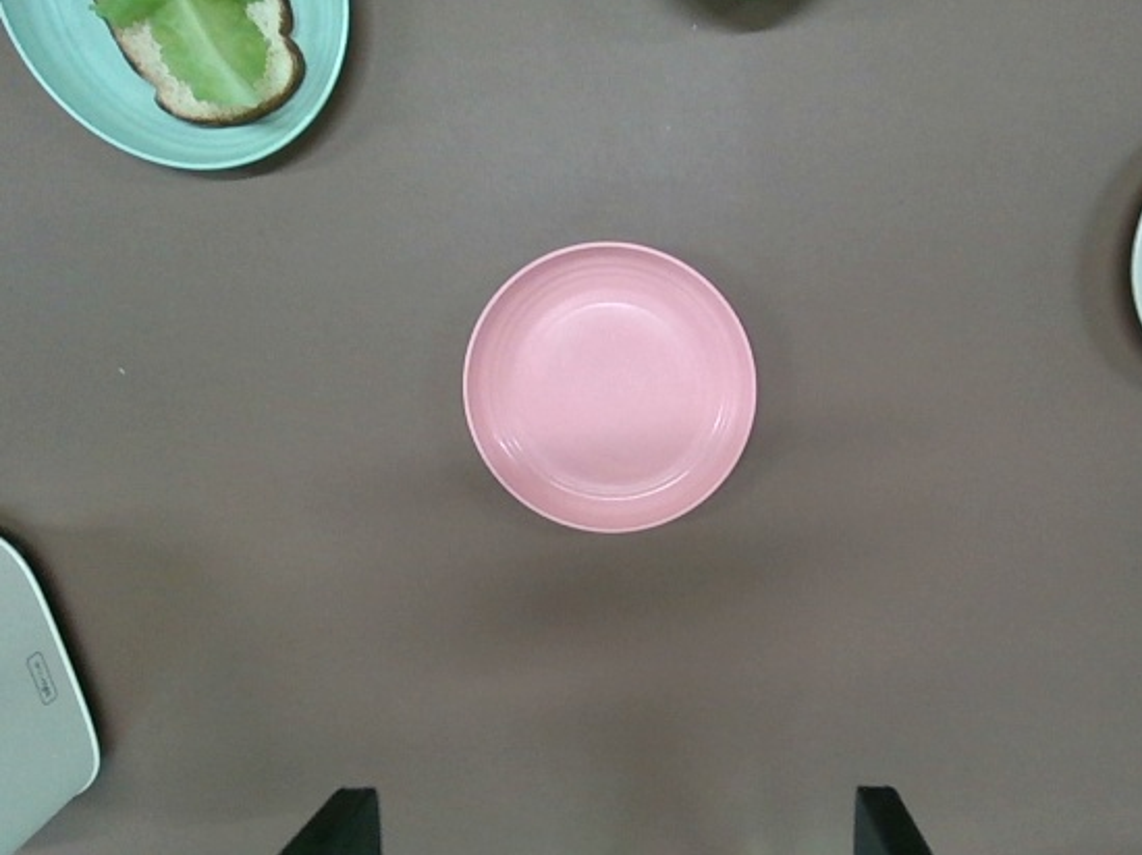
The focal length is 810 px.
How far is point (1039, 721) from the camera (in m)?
0.66
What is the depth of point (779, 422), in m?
0.58
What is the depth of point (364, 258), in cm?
53.5
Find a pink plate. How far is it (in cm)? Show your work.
Position in the image: (609, 384)
Opposite edges: (464, 389), (756, 389)
Span in the image = 756 - 464 = 292 px
Actual span ≈ 19.9 cm
Depth = focal length × actual span / span in the image = 810 × 19.9 / 292 = 55.2 cm
